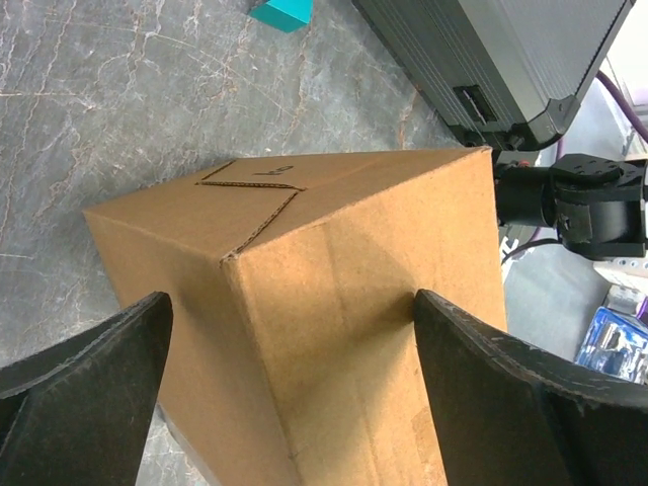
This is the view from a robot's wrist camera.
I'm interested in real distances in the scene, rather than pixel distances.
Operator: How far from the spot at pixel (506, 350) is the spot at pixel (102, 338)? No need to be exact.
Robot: Best guess: 0.09 m.
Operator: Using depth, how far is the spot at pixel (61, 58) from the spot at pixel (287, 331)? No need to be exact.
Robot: roughly 0.22 m
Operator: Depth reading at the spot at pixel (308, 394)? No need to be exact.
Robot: The camera is 0.12 m from the spot at pixel (308, 394).
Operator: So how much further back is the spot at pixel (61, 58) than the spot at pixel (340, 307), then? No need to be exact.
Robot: 0.10 m behind.
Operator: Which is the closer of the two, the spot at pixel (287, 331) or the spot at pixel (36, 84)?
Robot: The spot at pixel (287, 331) is nearer the lens.
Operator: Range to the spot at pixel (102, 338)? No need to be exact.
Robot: I'd say 0.10 m.
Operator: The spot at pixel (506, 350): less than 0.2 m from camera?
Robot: Yes
